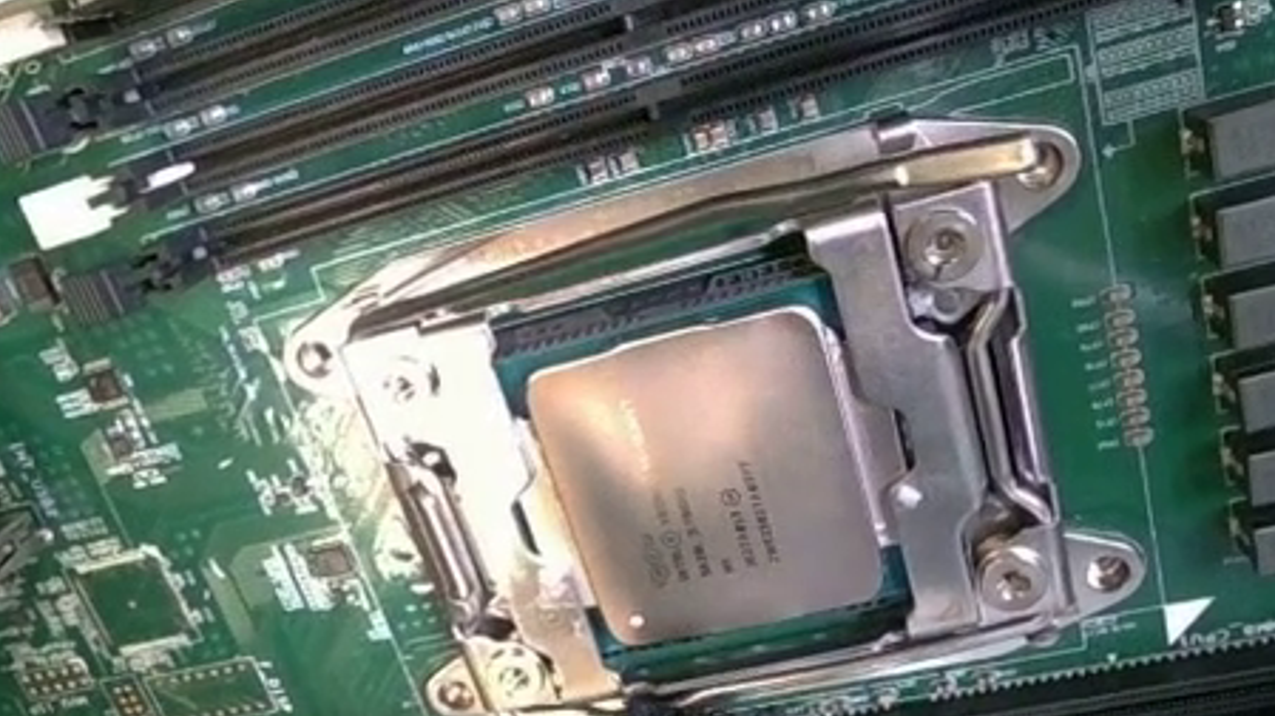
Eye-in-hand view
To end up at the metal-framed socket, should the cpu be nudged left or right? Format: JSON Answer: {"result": "right"}
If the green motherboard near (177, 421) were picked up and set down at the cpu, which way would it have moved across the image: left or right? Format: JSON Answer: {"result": "right"}
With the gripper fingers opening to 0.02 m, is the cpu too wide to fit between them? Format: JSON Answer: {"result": true}
